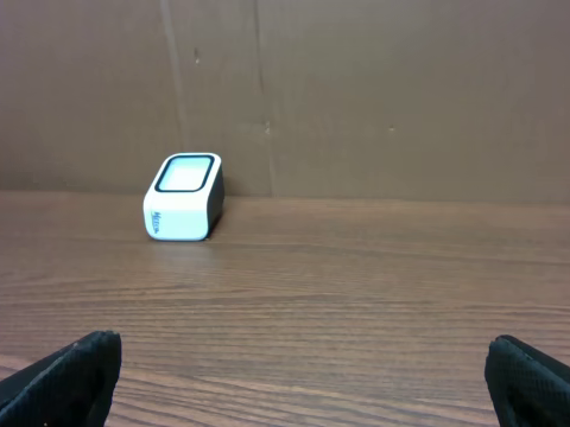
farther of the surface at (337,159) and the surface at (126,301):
the surface at (337,159)
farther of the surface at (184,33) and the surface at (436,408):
the surface at (184,33)
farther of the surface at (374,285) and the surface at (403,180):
the surface at (403,180)
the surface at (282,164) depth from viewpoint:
63.4 cm
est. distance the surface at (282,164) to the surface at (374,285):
28.7 cm
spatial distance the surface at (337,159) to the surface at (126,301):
36.4 cm
